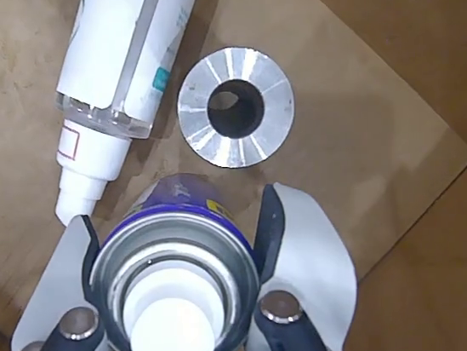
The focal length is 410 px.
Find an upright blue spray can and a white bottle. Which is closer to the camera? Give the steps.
Upright blue spray can: at (169, 282), depth ≈ 8.8 cm
White bottle: at (139, 4), depth ≈ 13.6 cm
Compare the depths: 8.8 < 13.6
Answer: upright blue spray can
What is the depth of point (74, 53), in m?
0.144
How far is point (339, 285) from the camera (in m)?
0.096
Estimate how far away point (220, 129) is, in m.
0.177
